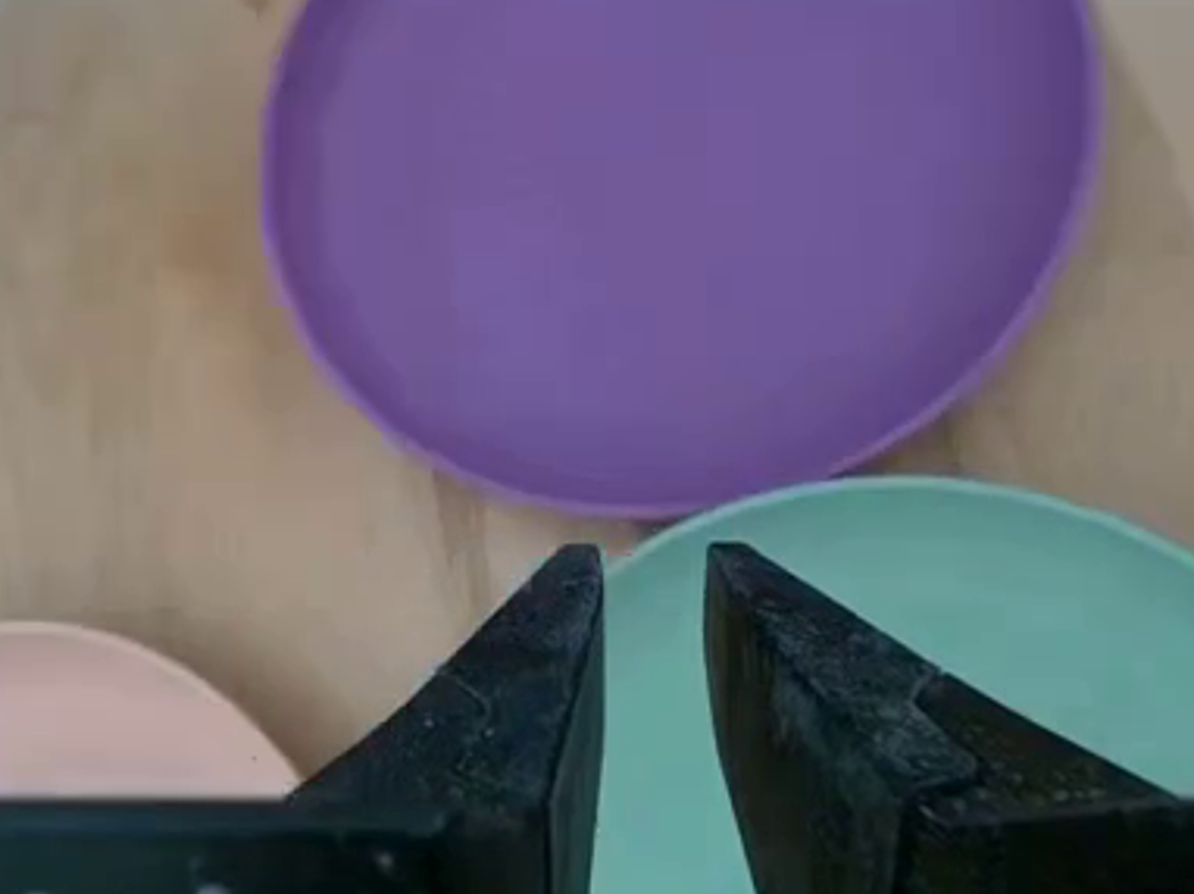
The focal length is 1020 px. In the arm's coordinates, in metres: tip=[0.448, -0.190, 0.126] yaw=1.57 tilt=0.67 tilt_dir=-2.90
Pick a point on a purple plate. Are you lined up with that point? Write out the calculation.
Purple plate: pixel (682, 154)
Where the gripper would land if it went straight down: (715, 675)
Offset right in the image ≈ -0.003 m
Offset up in the image ≈ 0.126 m
Image right, in the arm's axes = (cos(yaw), sin(yaw)) = (cos(1.57), sin(1.57)) = (0.001, 1.000)
Image up, in the arm's axes = (-sin(yaw), cos(yaw)) = (-1.000, 0.001)
Move = offset right × image right + offset up × image up = -0.003 × (0.001, 1.000) + 0.126 × (-1.000, 0.001) = (-0.126, -0.003) m
New position = tip + move = (0.448, -0.190) + (-0.126, -0.003) = (0.322, -0.193) m
Distance to move = √((-0.126)² + (-0.003)²) = 0.126 m
Lined up (within 0.02 m)? 0.126 ≥ 0.02, so no
